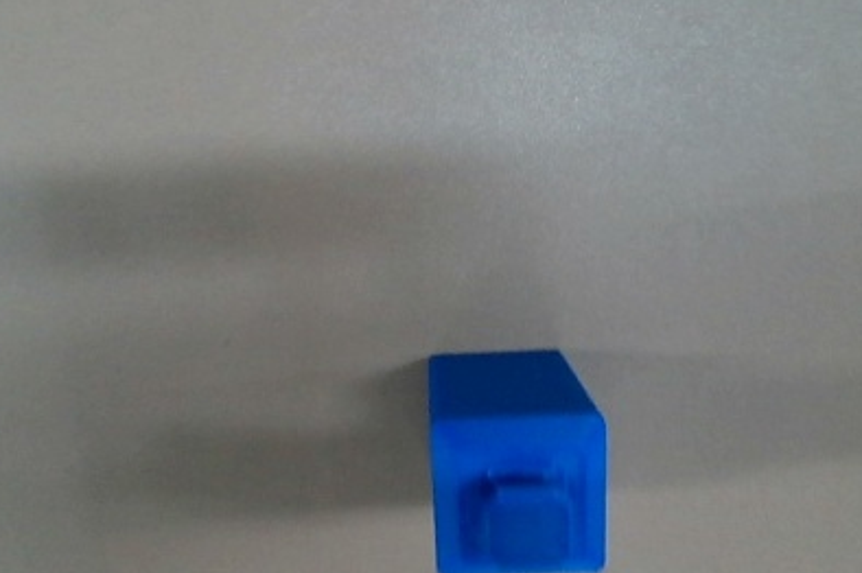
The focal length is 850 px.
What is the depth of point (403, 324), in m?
0.28
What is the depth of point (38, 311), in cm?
27.9
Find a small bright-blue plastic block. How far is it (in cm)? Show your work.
Position in the image: (515, 421)
Endpoints: (431, 467), (604, 460)
Span in the image = √((604 - 431)² + (467 - 460)²) = 173 px
Actual span ≈ 4.5 cm
Distance from the camera = focal length × actual span / span in the image = 850 × 4.5 / 173 = 22.1 cm
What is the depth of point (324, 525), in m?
0.30
